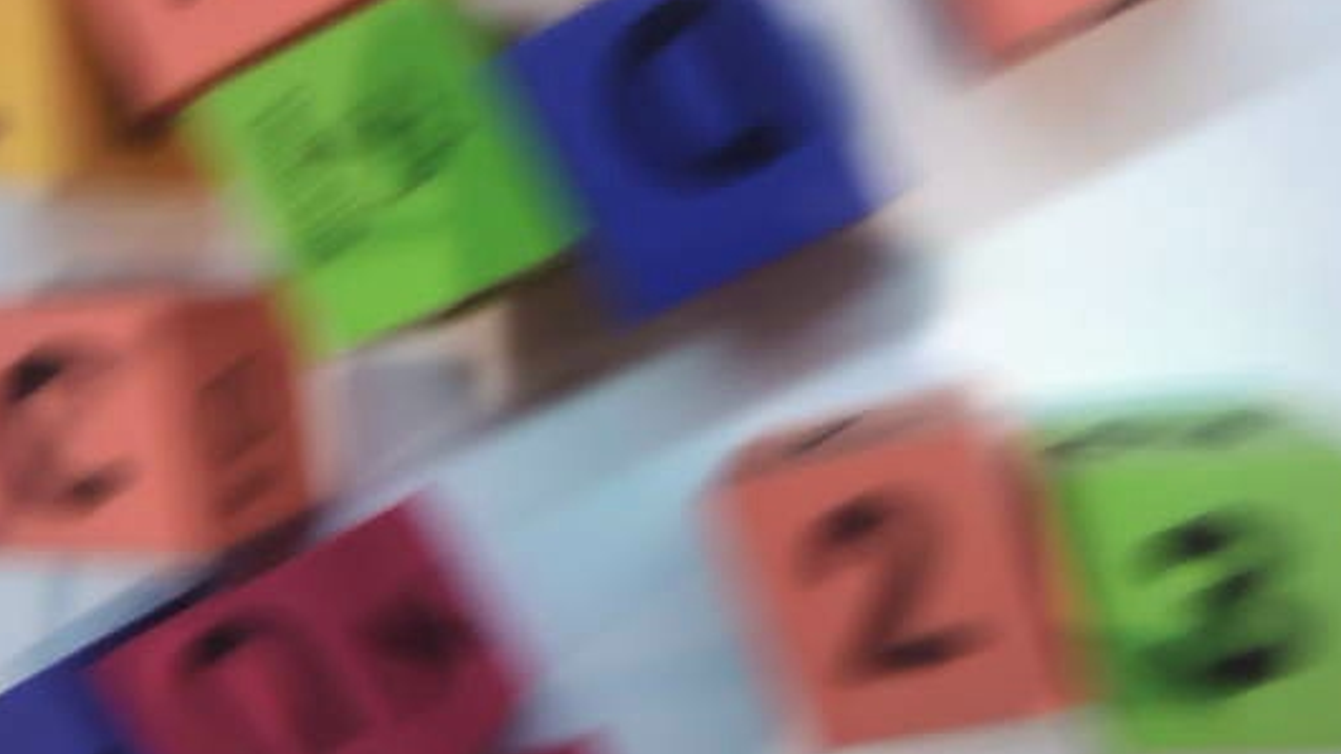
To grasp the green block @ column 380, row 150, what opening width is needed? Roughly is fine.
0.05 metres
